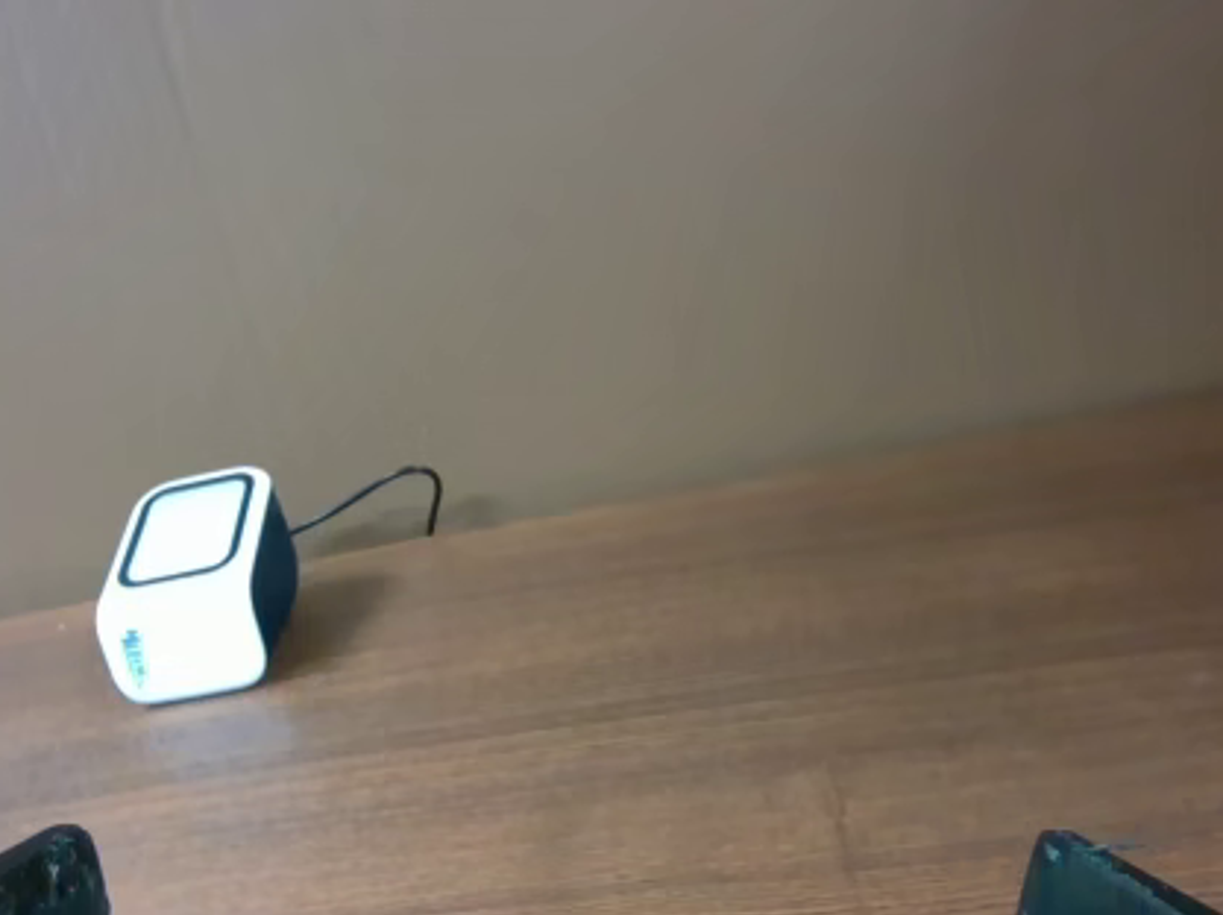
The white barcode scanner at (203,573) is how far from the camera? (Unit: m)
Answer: The camera is 0.511 meters from the white barcode scanner at (203,573).
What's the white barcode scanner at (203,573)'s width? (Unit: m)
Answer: I'd put it at 0.111 meters.
